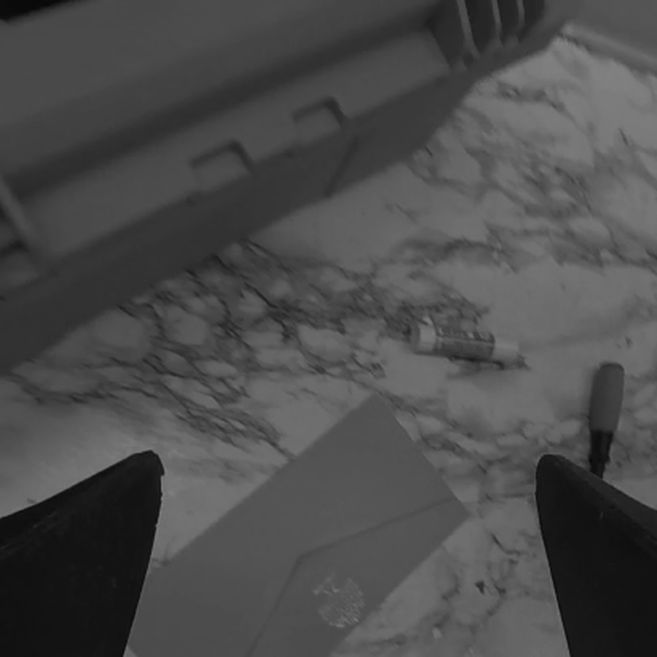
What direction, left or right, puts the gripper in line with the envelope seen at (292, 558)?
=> Left
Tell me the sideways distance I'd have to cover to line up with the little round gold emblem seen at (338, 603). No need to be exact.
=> Left by 2 cm
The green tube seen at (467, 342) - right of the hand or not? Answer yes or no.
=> Yes
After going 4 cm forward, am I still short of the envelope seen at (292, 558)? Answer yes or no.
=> Yes
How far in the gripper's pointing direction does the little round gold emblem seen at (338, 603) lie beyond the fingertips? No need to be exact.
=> 7 cm
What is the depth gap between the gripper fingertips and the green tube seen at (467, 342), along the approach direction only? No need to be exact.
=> 25 cm
